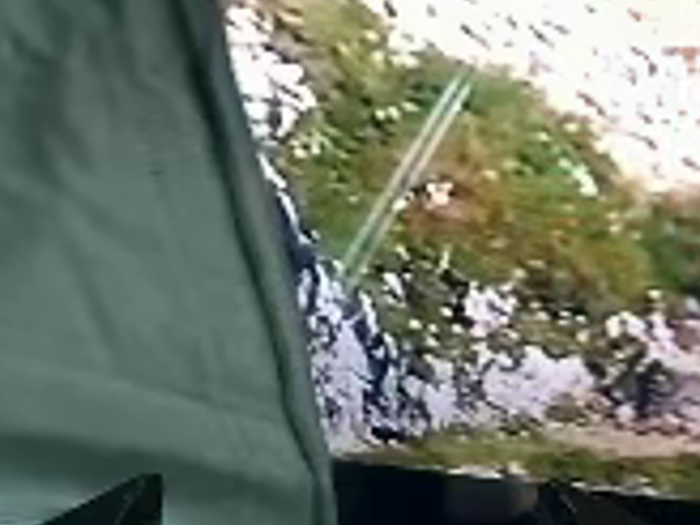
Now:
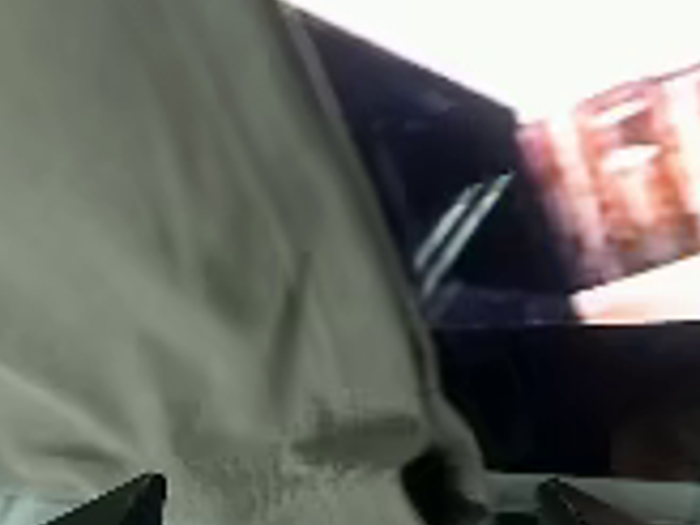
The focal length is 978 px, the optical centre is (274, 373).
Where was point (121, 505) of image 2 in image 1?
on the gripper
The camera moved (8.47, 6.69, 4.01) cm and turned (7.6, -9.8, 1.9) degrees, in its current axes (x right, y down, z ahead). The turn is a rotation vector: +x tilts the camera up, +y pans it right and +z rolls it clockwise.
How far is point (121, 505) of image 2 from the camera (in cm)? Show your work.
Match in image 1: it moves with the camera, so can't triangulate
Depth by eye ~ 15.6 cm
